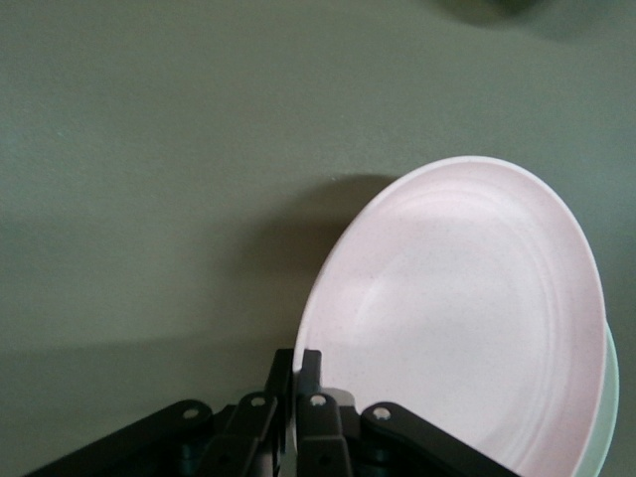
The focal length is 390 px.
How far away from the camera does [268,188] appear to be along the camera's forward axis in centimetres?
20.2

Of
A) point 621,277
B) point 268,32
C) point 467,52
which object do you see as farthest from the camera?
point 621,277

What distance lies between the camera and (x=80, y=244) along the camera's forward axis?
0.179m

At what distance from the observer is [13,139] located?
0.551 ft

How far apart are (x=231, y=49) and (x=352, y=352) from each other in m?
0.159

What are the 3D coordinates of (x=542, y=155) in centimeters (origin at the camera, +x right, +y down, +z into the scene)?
(14.6, -5.8, 25.3)

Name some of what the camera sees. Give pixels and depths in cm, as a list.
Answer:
- pink plate (467, 317): 19.9 cm

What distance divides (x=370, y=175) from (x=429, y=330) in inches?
3.55

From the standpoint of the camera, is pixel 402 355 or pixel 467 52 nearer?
pixel 402 355

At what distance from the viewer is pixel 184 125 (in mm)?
188

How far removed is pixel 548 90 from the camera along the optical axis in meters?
0.251

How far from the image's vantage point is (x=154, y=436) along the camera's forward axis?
10.2 centimetres

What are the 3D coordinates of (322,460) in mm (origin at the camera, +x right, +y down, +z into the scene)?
(0, 50, 87)

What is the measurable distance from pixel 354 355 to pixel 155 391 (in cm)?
10.3

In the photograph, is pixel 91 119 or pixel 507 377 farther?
pixel 507 377

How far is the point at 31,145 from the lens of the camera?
0.170 metres

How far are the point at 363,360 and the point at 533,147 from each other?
182 millimetres

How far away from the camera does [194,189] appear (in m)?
0.192
